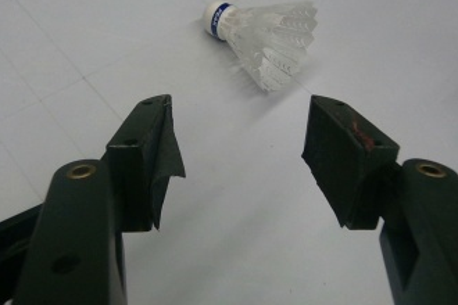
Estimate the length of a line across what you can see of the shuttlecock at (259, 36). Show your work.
Real size ≈ 5.0 cm
Edge pixels: (259, 7), (259, 86)
Size in the image = 86 - 7 = 79 px
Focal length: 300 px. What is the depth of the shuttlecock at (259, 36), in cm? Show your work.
Depth = focal length * real size / size in the image = 300 * 5.0 / 79 = 19.0 cm
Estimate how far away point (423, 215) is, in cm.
6.1
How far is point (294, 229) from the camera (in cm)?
17.4
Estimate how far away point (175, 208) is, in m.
0.17
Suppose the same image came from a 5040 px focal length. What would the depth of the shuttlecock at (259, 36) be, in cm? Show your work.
Depth = focal length * real size / size in the image = 5040 * 5.0 / 79 = 319.0 cm
